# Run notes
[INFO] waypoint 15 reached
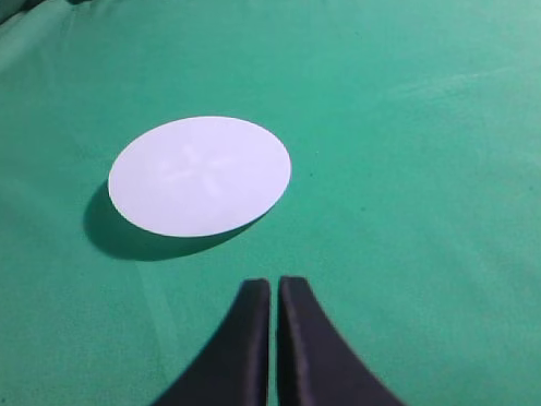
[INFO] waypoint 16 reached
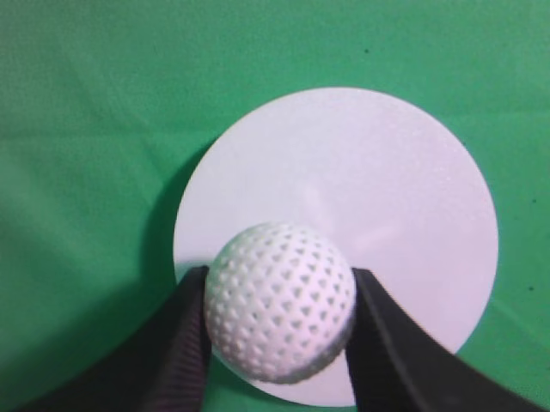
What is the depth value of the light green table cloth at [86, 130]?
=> 180 millimeters
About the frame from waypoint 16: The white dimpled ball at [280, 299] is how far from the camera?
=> 94 millimeters
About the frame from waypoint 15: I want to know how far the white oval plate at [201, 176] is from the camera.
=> 347 millimeters
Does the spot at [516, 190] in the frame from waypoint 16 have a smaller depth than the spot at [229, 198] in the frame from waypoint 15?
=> yes
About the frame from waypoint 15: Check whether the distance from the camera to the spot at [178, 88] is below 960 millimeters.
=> yes
